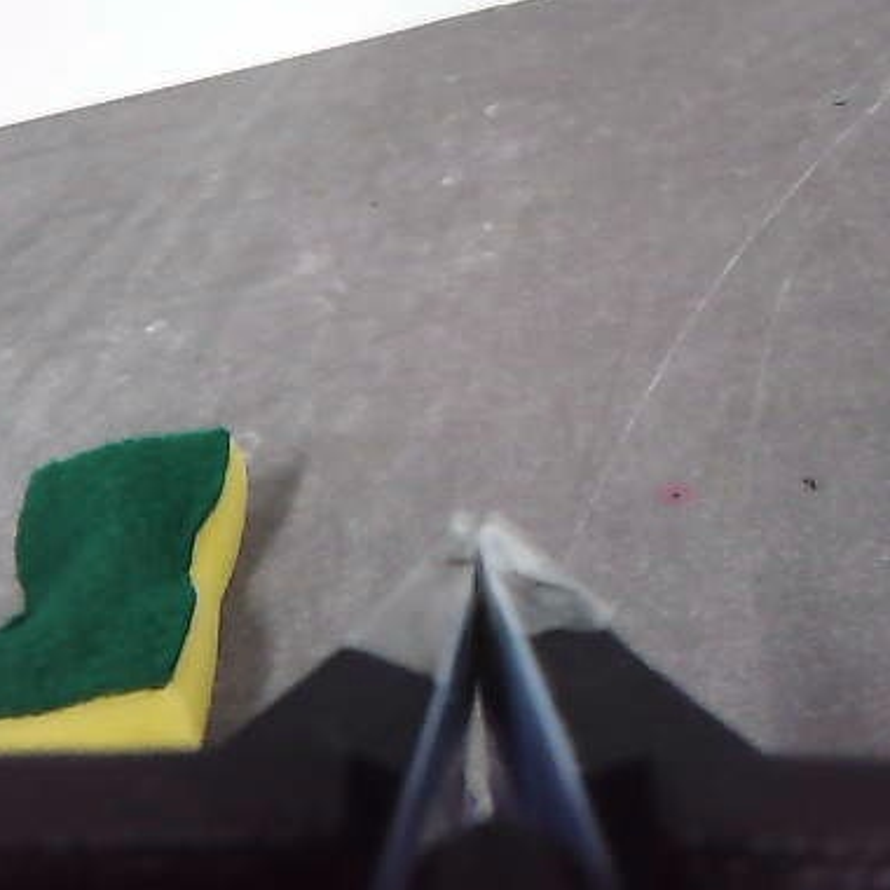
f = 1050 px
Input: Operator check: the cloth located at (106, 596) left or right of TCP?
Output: left
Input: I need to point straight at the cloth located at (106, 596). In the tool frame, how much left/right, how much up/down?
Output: 9.9 centimeters to the left, then 9.2 centimeters down
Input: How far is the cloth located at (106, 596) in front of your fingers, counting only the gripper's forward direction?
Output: about 12.4 centimeters
